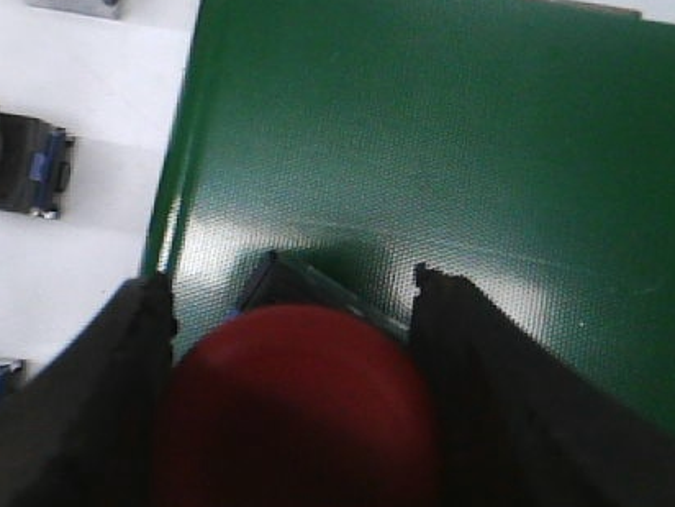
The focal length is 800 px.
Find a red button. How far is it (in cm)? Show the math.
Position in the image: (297, 455)
Edges: (156, 441), (436, 441)
Apparent size = 436 - 156 = 280 px
True size ≈ 3.7 cm
Distance = focal length · true size / apparent size = 800 · 3.7 / 280 = 10.6 cm
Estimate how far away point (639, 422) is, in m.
0.080
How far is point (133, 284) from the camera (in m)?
0.118
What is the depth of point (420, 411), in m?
0.105
